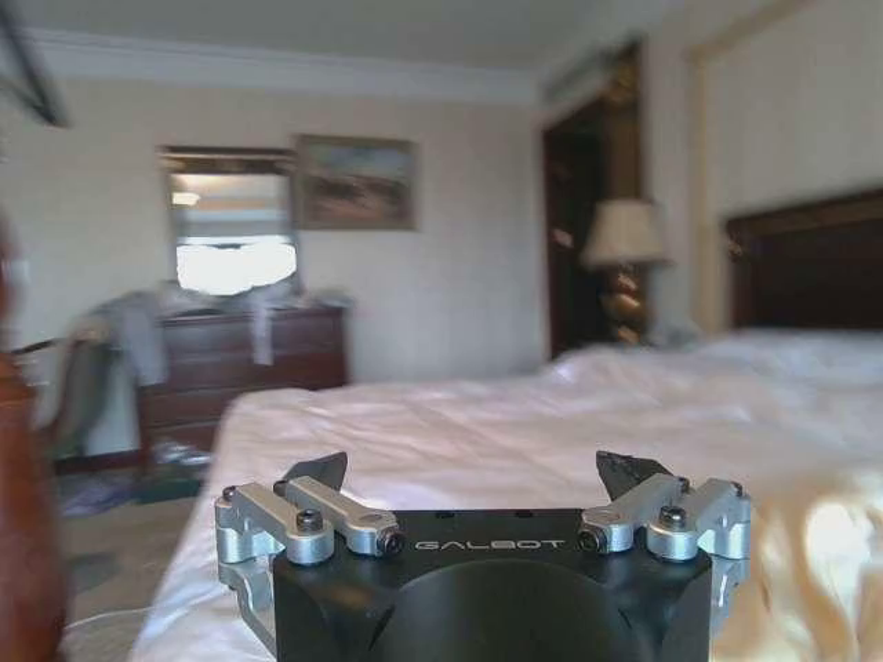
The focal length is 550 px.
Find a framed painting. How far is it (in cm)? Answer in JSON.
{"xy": [356, 179], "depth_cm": 367.1}
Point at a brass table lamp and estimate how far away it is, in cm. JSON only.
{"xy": [624, 244], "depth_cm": 272.3}
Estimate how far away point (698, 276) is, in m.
2.67
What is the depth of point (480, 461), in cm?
88.2
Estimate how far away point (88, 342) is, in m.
2.56
